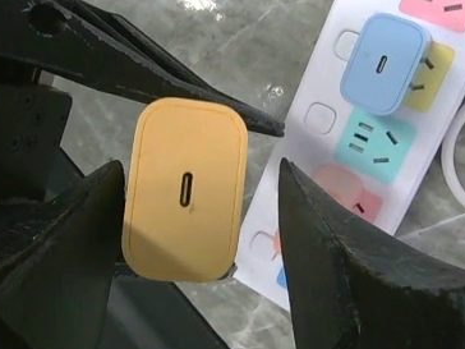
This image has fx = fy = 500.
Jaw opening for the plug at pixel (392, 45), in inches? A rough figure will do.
1 in
